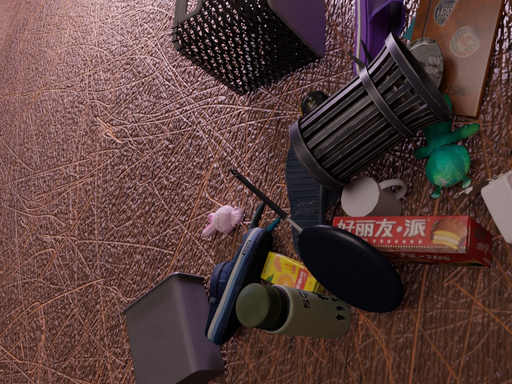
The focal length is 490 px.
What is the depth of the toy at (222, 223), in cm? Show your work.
Edge pixels: (201, 234), (243, 210)
Physical size across the view ≈ 10.9 cm
Size in the image = √((243 − 201)² + (234 − 210)²) = 48 px
Distance from the camera = focal length × physical size ÷ size in the image = 490 × 10.9 ÷ 48 = 111.3 cm
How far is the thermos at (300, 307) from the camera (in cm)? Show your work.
Edge pixels: (235, 305), (350, 316)
Physical size across the view ≈ 19.3 cm
Size in the image = √((350 − 235)² + (316 − 305)²) = 116 px
Distance from the camera = focal length × physical size ÷ size in the image = 490 × 19.3 ÷ 116 = 81.5 cm
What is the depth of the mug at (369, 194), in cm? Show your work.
Edge pixels: (341, 193), (406, 193)
Physical size across the view ≈ 11.4 cm
Size in the image = 406 − 341 = 65 px
Distance from the camera = focal length × physical size ÷ size in the image = 490 × 11.4 ÷ 65 = 85.9 cm
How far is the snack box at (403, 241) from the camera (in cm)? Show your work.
Edge pixels: (333, 226), (490, 234)
Physical size across the view ≈ 25.7 cm
Size in the image = √((490 − 333)² + (234 − 226)²) = 157 px
Distance from the camera = focal length × physical size ÷ size in the image = 490 × 25.7 ÷ 157 = 80.2 cm
